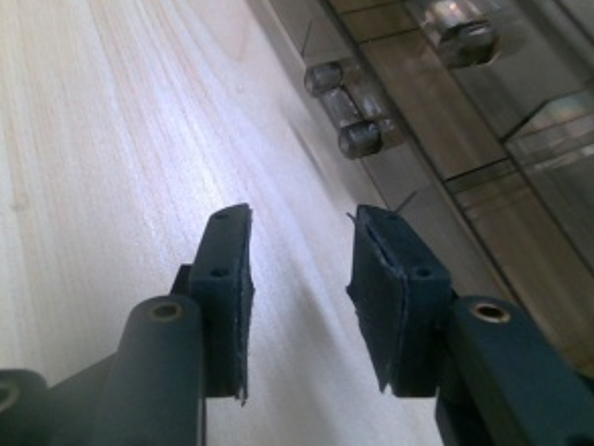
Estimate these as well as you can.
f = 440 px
| distant one of the spot at pixel column 367, row 248, the spot at pixel column 248, row 53 | spot at pixel column 248, row 53 |
| depth order the spot at pixel column 25, row 179 vs the spot at pixel column 408, row 369 - farther | spot at pixel column 25, row 179 |
| distant one of the spot at pixel column 49, row 337, the spot at pixel column 309, row 213 | spot at pixel column 309, row 213 |
| 3D dist the spot at pixel column 408, row 369 to the spot at pixel column 25, row 179 (mm) | 124 |
| distance camera to the spot at pixel column 333, row 384 (mm) | 124 |
| 3D distance between the spot at pixel column 333, row 384 and the spot at pixel column 49, row 337 (mm) | 79 |
